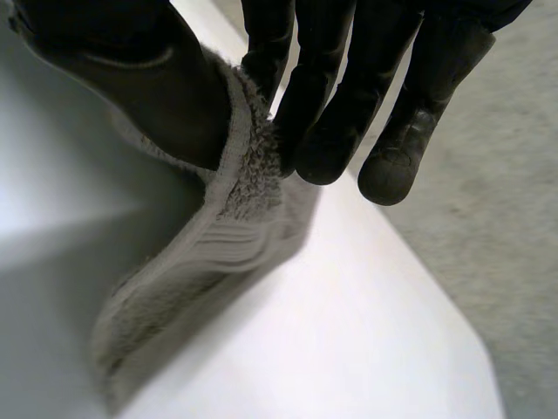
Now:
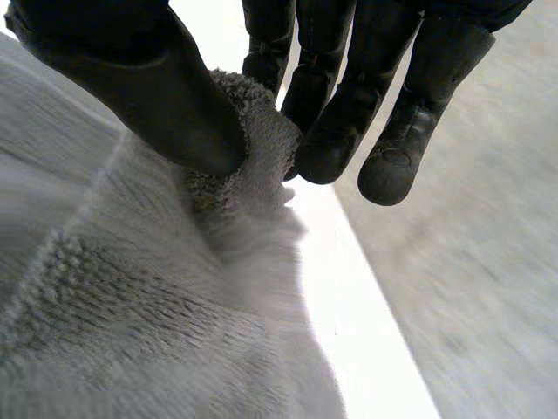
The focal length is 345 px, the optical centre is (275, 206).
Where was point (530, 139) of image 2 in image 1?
out of view
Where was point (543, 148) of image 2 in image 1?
out of view
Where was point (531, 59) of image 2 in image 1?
out of view
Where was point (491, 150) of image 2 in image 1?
out of view
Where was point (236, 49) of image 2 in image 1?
out of view
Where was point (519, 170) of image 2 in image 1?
out of view
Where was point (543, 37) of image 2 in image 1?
out of view
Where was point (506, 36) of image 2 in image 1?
out of view
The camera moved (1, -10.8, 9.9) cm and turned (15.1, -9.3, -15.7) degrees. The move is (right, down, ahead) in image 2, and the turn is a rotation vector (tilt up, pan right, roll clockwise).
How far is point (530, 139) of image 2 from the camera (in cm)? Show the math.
In image 1: out of view, so can't triangulate
Depth: about 52.7 cm
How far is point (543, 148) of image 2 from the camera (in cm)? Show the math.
In image 1: out of view, so can't triangulate
Depth: about 51.5 cm
